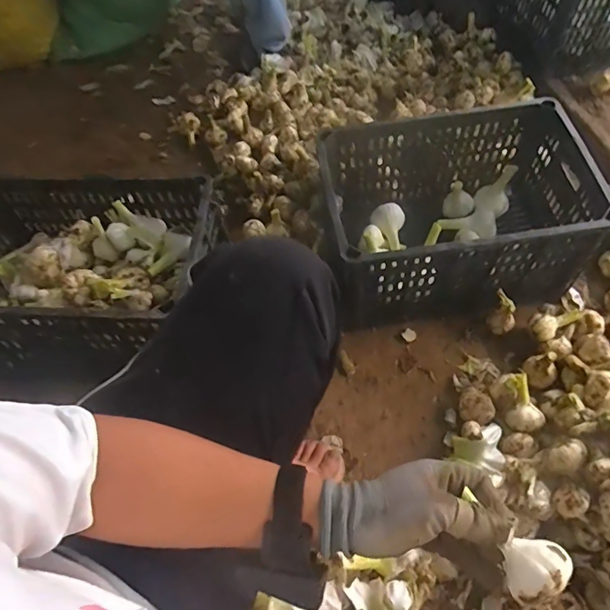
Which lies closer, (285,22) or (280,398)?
(280,398)

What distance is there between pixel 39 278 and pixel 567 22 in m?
1.207

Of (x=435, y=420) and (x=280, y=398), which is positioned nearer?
(x=280, y=398)

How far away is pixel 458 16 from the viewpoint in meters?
1.507

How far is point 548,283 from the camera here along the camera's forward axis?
836mm

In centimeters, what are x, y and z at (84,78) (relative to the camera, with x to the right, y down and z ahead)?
(-70.0, -71.8, 155.2)

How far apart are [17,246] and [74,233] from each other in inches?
5.61

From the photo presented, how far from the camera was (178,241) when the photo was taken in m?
0.854

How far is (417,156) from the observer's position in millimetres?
925

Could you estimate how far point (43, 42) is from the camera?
5.450 feet

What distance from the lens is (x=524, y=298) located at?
860 mm

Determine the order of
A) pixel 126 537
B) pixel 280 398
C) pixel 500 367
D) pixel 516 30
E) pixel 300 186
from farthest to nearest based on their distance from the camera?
pixel 516 30, pixel 300 186, pixel 500 367, pixel 280 398, pixel 126 537

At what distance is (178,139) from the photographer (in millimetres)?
1316

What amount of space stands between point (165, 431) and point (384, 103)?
115.8 centimetres

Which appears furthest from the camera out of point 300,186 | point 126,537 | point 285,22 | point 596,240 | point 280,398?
point 285,22

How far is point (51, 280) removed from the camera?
820 millimetres

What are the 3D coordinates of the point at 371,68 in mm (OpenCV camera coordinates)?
(194, -669, 1325)

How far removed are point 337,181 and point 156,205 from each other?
364 millimetres

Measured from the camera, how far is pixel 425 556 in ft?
2.106

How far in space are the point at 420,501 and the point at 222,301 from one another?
240 mm

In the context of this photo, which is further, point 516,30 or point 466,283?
point 516,30

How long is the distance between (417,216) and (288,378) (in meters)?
0.740

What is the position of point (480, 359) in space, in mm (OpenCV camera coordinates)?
(330, 103, 820)
